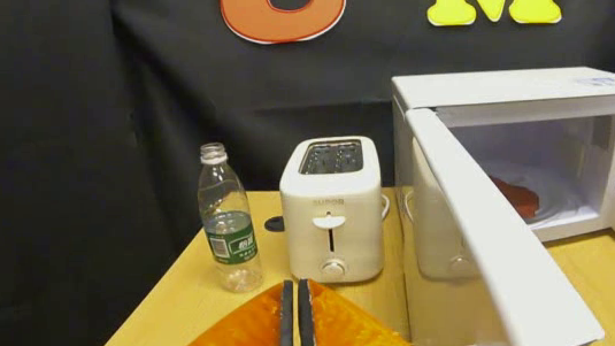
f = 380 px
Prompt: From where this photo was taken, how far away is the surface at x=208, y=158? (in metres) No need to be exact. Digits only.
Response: 0.38

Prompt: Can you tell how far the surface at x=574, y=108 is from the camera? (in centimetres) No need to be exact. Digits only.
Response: 33

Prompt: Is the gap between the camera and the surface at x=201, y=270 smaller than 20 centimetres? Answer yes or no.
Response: No

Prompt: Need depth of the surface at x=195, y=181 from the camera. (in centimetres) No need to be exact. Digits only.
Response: 79

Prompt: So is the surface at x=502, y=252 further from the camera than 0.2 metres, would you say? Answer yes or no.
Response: No

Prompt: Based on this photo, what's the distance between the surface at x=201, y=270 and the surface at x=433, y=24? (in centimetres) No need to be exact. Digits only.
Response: 66

